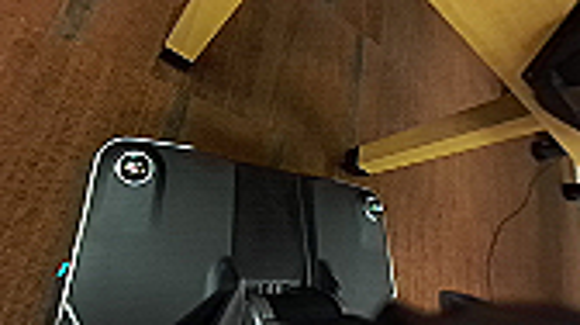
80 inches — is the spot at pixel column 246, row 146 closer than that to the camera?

Yes

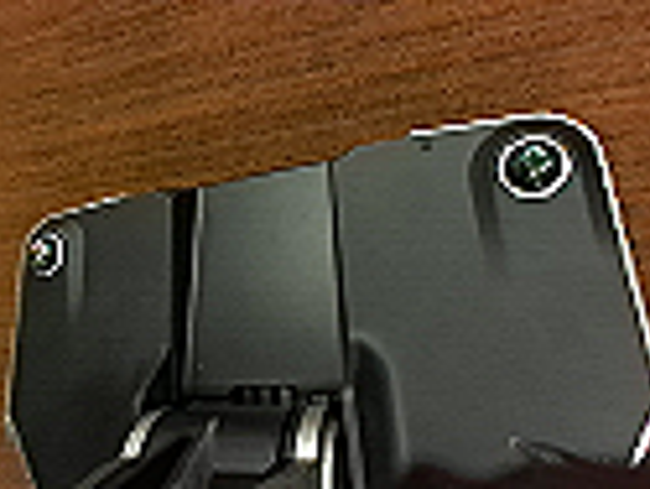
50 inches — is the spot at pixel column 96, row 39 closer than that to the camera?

Yes

